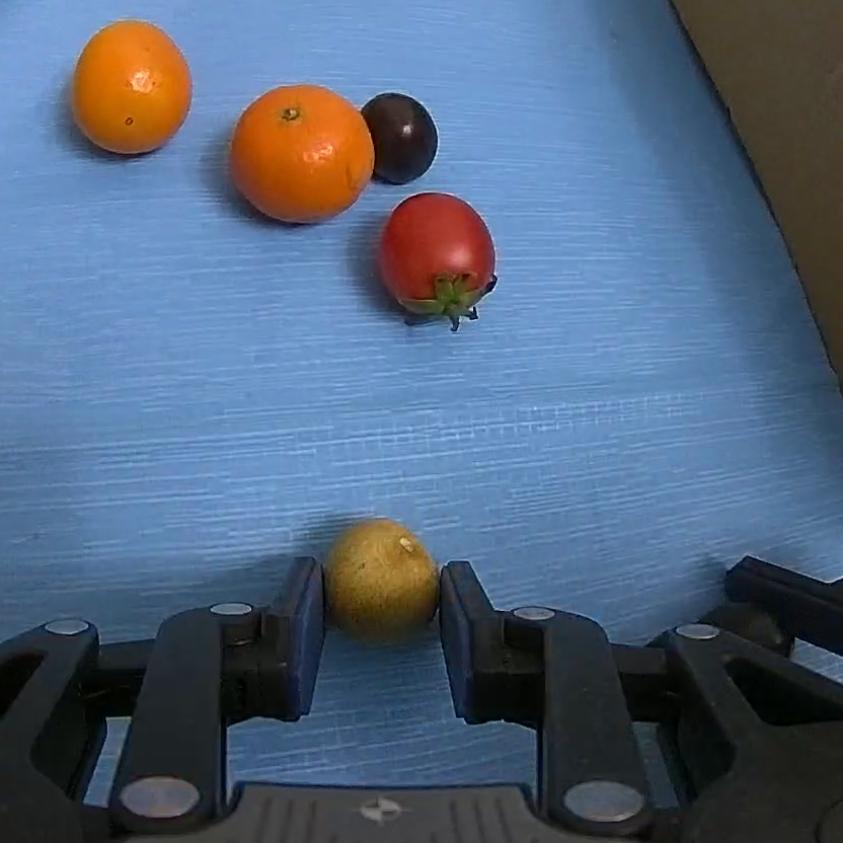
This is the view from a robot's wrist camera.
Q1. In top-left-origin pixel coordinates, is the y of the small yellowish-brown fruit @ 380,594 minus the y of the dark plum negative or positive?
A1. positive

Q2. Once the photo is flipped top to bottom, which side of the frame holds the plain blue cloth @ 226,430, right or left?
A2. left

